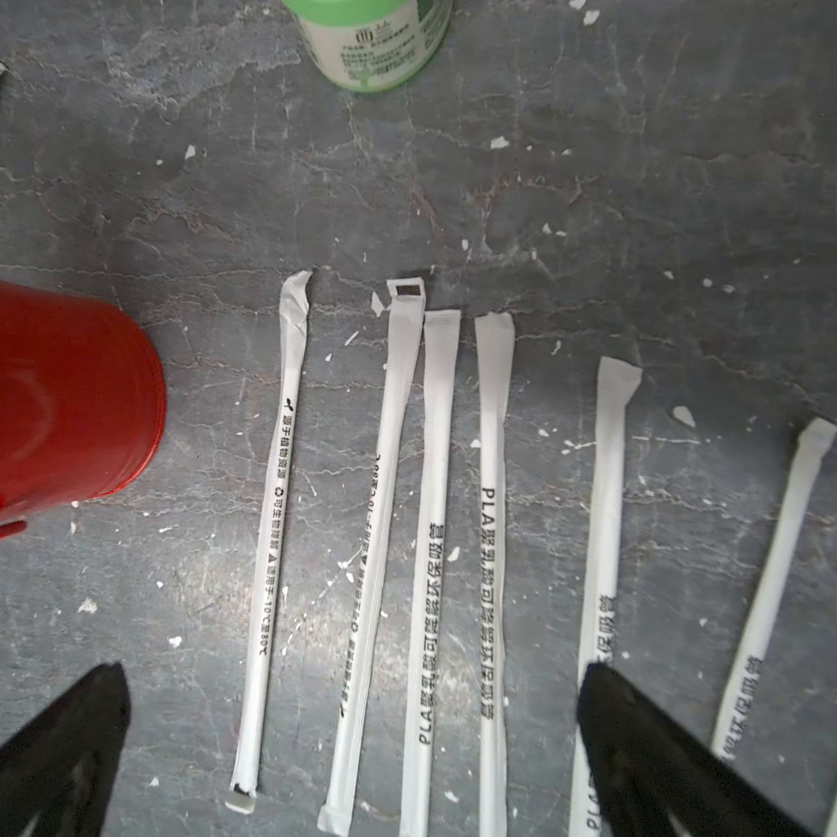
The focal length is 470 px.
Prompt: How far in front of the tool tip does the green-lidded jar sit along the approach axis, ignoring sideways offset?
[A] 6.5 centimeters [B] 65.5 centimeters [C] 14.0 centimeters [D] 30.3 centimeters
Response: C

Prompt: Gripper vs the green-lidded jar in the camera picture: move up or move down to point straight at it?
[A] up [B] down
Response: A

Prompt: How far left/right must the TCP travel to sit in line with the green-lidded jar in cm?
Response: 0.3 centimeters to the right

